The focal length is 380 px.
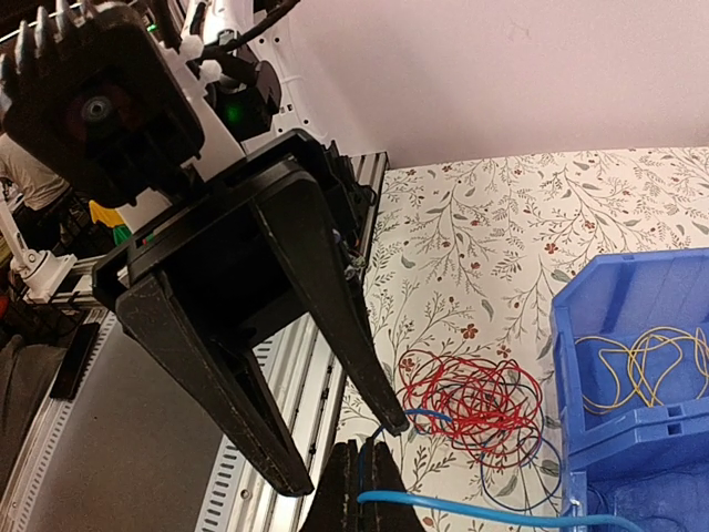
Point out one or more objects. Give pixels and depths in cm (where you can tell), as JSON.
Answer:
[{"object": "bin", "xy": [620, 438], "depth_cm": 18.7}, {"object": "table", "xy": [465, 255], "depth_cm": 47.7}, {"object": "tan wires", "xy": [637, 360]}]

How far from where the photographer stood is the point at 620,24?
43.5 centimetres

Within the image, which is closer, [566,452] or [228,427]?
[228,427]

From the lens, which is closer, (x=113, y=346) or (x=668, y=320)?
(x=668, y=320)

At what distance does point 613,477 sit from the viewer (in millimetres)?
229

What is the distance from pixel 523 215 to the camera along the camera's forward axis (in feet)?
1.631

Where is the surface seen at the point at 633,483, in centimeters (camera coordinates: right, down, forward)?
(24.1, 19.1, 22.7)

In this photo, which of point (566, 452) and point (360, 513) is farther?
point (566, 452)

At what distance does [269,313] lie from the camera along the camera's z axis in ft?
0.496

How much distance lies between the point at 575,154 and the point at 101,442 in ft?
2.890

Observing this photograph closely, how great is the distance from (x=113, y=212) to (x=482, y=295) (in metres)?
0.675

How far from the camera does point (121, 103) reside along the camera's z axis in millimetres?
67

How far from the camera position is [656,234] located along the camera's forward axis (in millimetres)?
399

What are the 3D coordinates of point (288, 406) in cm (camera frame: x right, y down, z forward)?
(-7.5, 15.8, 39.5)

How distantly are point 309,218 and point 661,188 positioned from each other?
606 mm

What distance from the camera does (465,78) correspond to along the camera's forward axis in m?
0.582

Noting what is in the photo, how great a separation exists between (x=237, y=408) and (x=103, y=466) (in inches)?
19.20

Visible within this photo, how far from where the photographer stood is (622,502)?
22.1 centimetres
